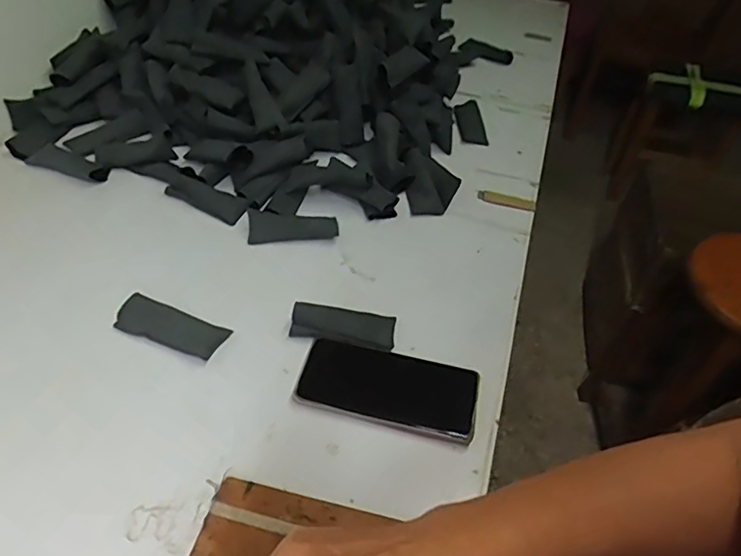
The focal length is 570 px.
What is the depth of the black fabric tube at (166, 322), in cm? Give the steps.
Edges: (120, 307), (219, 347)
True size across the line of sight ~ 10.2 cm
Size in the image = sqrt((219 - 120)**2 + (347 - 307)**2) = 107 px
Depth = focal length * true size / size in the image = 570 * 10.2 / 107 = 54.3 cm
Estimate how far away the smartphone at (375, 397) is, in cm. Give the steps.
Edges: (303, 366), (475, 409)
True size across the line of sight ~ 16.1 cm
Size in the image = sqrt((475 - 303)**2 + (409 - 366)**2) = 177 px
Depth = focal length * true size / size in the image = 570 * 16.1 / 177 = 51.8 cm
